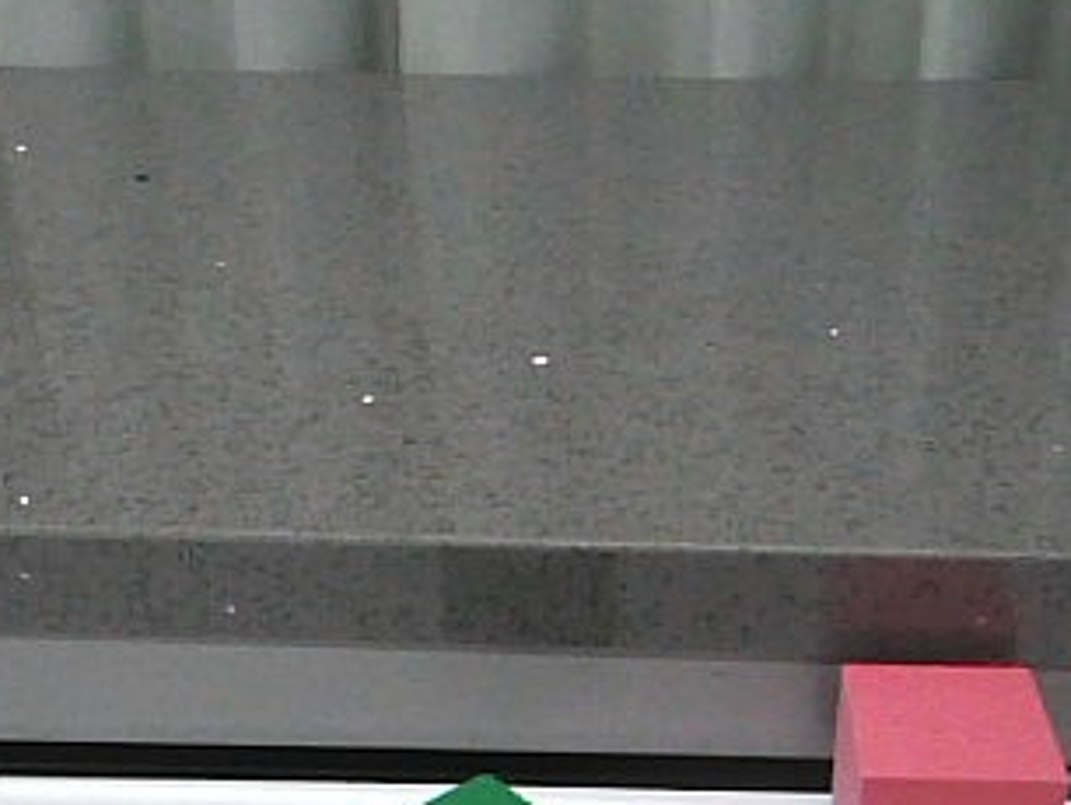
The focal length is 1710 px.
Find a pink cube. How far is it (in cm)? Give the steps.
Location: (946, 754)
Opposite edges: (834, 803), (1062, 803)
Apparent size = 1062 - 834 = 228 px
Physical size ≈ 6.7 cm
Distance = focal length * physical size / apparent size = 1710 * 6.7 / 228 = 50.2 cm
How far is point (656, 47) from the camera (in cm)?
111.1
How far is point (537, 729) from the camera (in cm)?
58.2
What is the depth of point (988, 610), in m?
0.546
